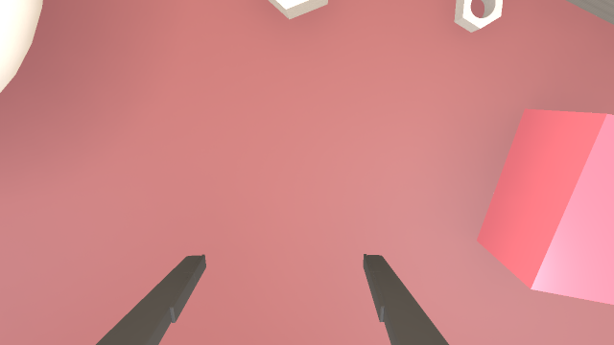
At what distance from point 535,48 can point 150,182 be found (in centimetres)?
16.0

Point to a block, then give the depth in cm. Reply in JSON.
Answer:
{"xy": [556, 205], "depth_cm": 9.4}

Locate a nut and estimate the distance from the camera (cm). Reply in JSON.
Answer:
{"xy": [475, 23], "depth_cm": 10.3}

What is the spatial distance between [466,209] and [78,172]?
166 millimetres

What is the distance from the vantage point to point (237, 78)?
0.381 ft

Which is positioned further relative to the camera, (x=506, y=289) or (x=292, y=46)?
(x=506, y=289)

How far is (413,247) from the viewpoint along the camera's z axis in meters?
0.132

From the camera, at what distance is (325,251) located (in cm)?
13.4

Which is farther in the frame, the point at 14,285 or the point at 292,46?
the point at 14,285

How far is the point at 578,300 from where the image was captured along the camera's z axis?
5.36 inches

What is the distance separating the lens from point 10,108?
0.122 metres

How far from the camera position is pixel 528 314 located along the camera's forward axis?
0.139 meters

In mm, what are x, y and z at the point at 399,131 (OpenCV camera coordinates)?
(37, -16, 120)

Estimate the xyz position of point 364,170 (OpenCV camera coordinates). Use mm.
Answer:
(24, -1, 124)

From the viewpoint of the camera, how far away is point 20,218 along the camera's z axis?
0.438 feet

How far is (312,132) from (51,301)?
149mm

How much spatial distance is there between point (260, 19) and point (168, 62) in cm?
3.9

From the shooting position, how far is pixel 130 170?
4.99 inches
